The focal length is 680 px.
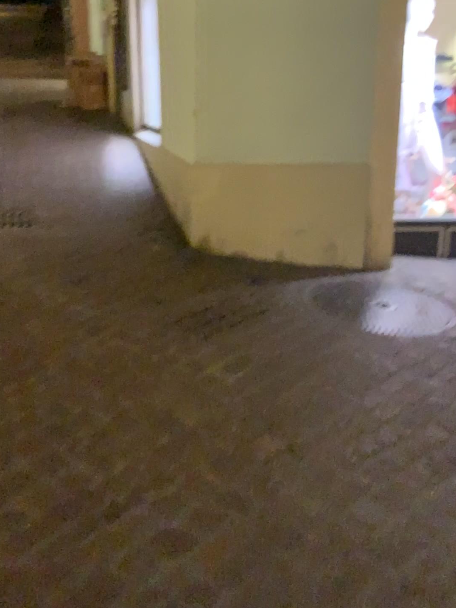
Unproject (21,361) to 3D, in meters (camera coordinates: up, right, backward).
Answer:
(-0.22, -0.81, -2.68)

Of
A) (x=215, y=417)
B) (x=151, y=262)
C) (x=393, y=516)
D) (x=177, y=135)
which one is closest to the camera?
(x=393, y=516)

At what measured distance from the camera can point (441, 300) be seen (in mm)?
3658

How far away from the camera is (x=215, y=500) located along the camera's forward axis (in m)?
1.99

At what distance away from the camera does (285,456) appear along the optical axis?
221cm

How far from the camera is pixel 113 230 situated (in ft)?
14.2

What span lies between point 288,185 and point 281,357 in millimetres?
1443

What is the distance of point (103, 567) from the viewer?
68.3 inches

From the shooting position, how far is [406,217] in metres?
4.65

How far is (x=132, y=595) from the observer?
1.66m

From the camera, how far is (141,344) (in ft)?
9.47

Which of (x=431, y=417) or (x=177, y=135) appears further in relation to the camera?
(x=177, y=135)

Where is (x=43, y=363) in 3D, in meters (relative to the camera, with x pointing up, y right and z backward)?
(-0.23, -0.72, -2.67)

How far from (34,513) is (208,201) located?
2.42 metres

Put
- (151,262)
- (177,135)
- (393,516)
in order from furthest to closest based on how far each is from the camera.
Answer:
1. (177,135)
2. (151,262)
3. (393,516)

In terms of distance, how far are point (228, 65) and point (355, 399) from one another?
2147 mm

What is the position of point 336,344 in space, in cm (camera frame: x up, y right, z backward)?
(-18, 47, -301)

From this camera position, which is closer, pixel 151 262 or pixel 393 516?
pixel 393 516

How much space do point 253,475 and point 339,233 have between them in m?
2.24

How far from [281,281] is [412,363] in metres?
1.05

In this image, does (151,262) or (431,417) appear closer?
(431,417)

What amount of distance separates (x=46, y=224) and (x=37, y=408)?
2.26 m

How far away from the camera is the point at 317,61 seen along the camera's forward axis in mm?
3784
